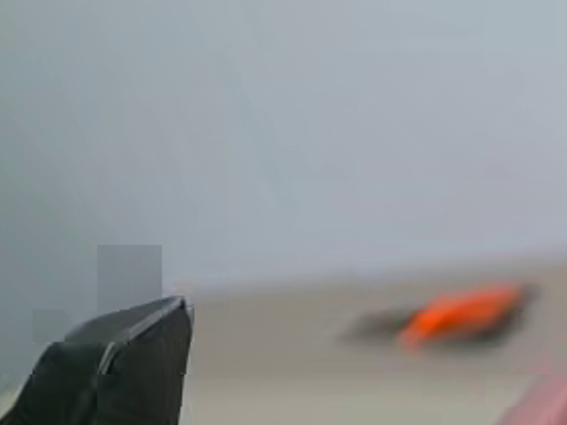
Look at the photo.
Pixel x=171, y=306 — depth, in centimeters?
9.8 cm
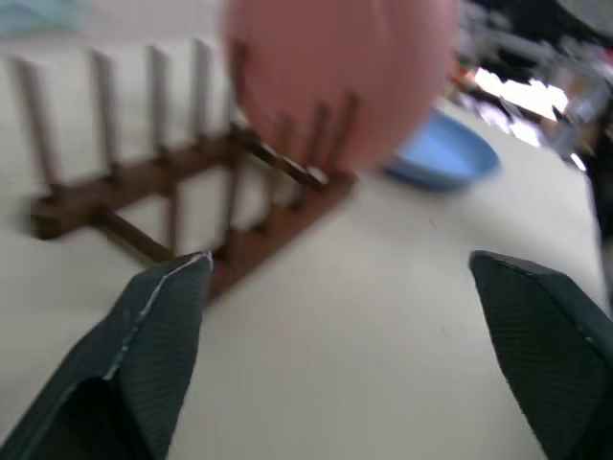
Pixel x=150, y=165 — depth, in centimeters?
25.6 cm
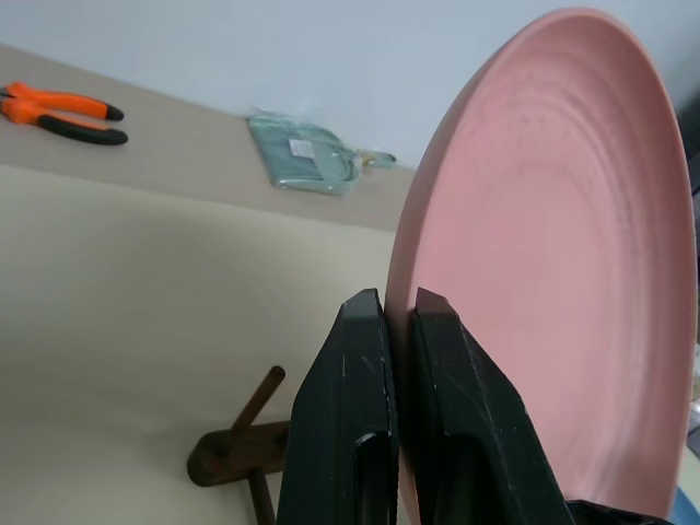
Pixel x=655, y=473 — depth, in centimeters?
18.7 cm
